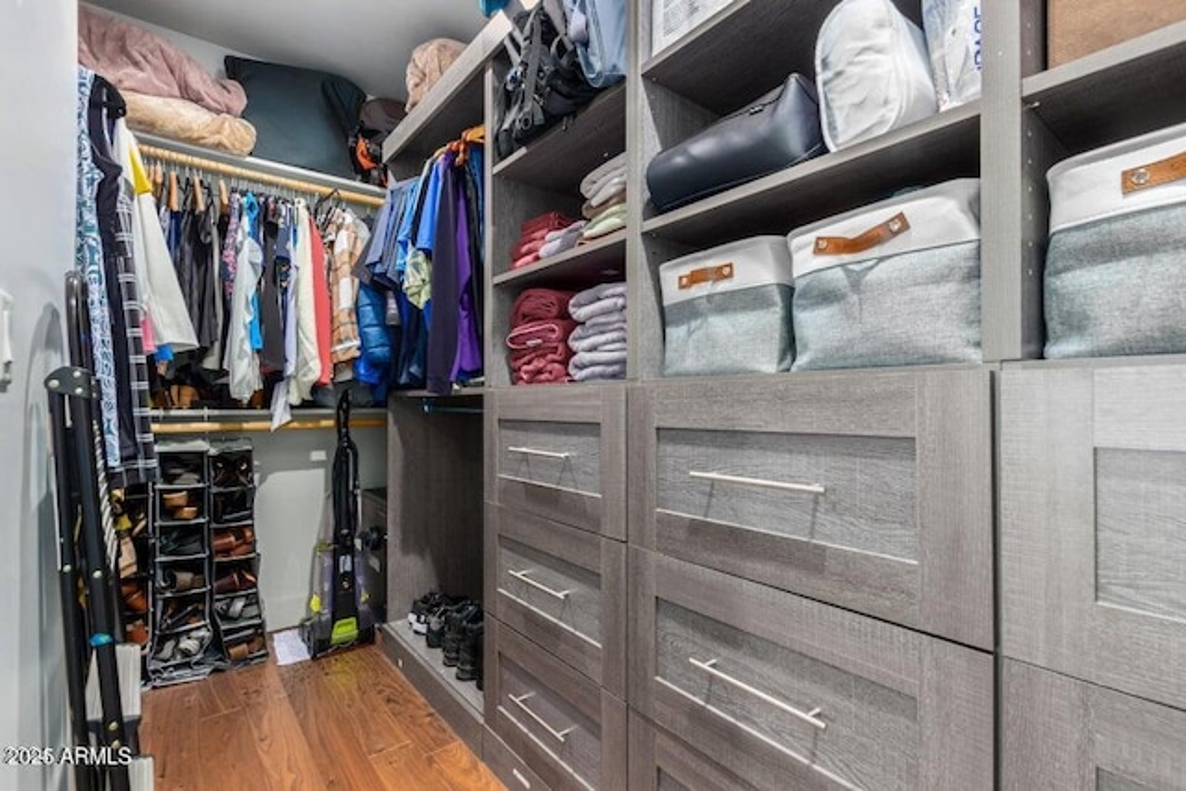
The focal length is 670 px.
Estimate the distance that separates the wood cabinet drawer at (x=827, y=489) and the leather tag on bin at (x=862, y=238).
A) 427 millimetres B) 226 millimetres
A) 427 millimetres
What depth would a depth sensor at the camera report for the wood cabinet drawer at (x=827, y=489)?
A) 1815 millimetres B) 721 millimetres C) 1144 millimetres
C) 1144 millimetres
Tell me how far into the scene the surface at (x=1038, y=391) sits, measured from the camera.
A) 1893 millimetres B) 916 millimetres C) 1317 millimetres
B) 916 millimetres
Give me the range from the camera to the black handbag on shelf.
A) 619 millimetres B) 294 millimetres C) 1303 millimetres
C) 1303 millimetres
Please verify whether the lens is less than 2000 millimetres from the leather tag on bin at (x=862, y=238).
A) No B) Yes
B) Yes
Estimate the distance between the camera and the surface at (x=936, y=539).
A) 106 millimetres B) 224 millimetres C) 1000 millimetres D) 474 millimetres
C) 1000 millimetres
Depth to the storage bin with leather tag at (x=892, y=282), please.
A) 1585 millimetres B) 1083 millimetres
B) 1083 millimetres
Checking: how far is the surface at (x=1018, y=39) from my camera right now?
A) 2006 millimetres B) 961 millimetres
B) 961 millimetres
